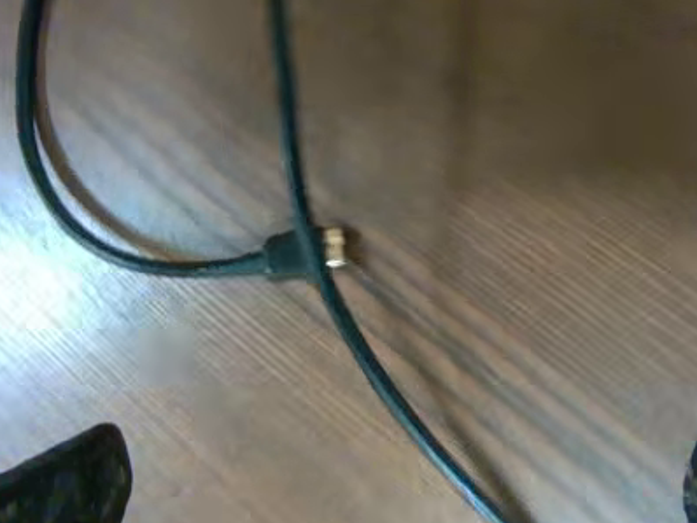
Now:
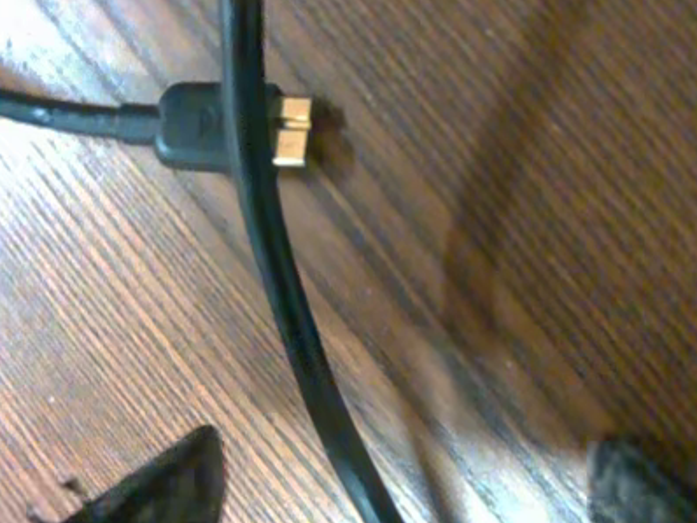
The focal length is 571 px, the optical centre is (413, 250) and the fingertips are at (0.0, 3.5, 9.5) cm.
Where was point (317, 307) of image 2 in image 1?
[370, 340]
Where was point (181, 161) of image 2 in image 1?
[279, 276]
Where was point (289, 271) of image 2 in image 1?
[349, 321]
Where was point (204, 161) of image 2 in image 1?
[291, 273]
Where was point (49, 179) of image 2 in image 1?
[207, 306]
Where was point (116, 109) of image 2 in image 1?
[238, 258]
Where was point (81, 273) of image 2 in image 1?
[233, 355]
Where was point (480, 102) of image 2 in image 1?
[428, 206]
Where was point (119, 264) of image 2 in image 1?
[254, 345]
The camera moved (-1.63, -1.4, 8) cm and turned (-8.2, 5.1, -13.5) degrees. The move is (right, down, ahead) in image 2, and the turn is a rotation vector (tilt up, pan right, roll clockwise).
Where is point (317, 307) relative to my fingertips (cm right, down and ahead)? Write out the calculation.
Same point in image 1: (370, 340)
Lens distortion: small
Without the rotation = (370, 340) rotated by (8.2, -5.1, 13.5) degrees = (309, 240)
Parallax in y = 240 - 307 = -67 px
Pixels from centre = 240 - 250 = -10 px
Depth = (focal length * move down - pixels from centre * move ahead) / parallax = (571 * (-1.4) - (-10) * 8) / (-67) = (-799.4 - (-80)) / (-67) = -719.4 / (-67) = 10.7 cm
Right of the camera = (x - centre x) * depth / focal length = (317 - 413) * 10.7 / 571 = -1.8 cm
Down from the camera = (y - centre y) * depth / focal length = (307 - 250) * 10.7 / 571 = 1.1 cm
From the fingertips = (right, down, depth) - fingertips = (-1.8, 1.1, 10.7) - (0.0, 3.5, 9.5) = (-1.8, -2.4, 1.2) cm
Between the fingers? no
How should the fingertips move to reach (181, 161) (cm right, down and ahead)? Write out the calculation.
Same point in image 1: (279, 276)
Lens distortion: small
Without the rotation = (279, 276) rotated by (8.2, -5.1, 13.5) degrees = (230, 155)
Parallax in x = 230 - 181 = 49 px
Pixels from centre = 230 - 413 = -183 px
Depth = (focal length * move right - pixels from centre * move ahead) / parallax = (571 * (-1.63) - (-183) * 8) / 49 = (-930.73 - (-1464)) / 49 = 533.27 / 49 = 10.9 cm
Right of the camera = (x - centre x) * depth / focal length = (181 - 413) * 10.9 / 571 = -4.4 cm
Down from the camera = (y - centre y) * depth / focal length = (161 - 250) * 10.9 / 571 = -1.7 cm
From the fingertips = (right, down, depth) - fingertips = (-4.4, -1.7, 10.9) - (0.0, 3.5, 9.5) = (-4.4, -5.2, 1.4) cm
Between the fingers? no
